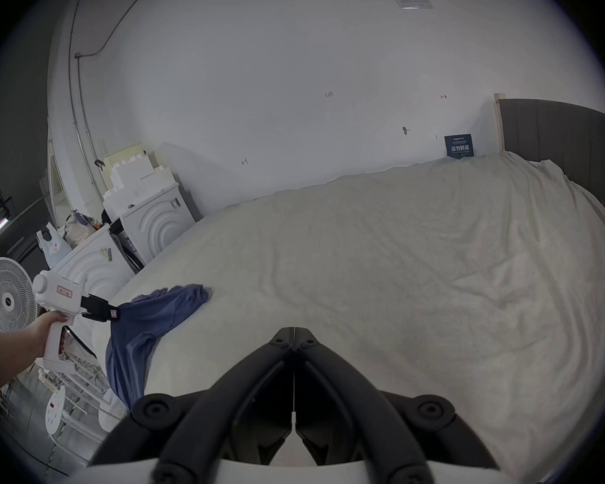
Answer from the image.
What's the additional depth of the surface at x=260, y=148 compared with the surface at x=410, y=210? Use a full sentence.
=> Behind the surface at x=410, y=210, at a greater camera distance, sits the surface at x=260, y=148, by 25.3 in.
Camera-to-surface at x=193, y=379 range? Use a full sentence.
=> From the lens, the surface at x=193, y=379 is about 9.9 in away.
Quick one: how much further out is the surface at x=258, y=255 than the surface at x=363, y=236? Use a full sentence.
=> Along the viewing axis, the surface at x=258, y=255 lies beyond the surface at x=363, y=236 by 3.4 in.
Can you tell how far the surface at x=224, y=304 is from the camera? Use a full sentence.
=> The picture puts the surface at x=224, y=304 at a depth of 15.9 in.
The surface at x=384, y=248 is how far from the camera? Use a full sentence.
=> The range from the camera to the surface at x=384, y=248 is 15.2 in.
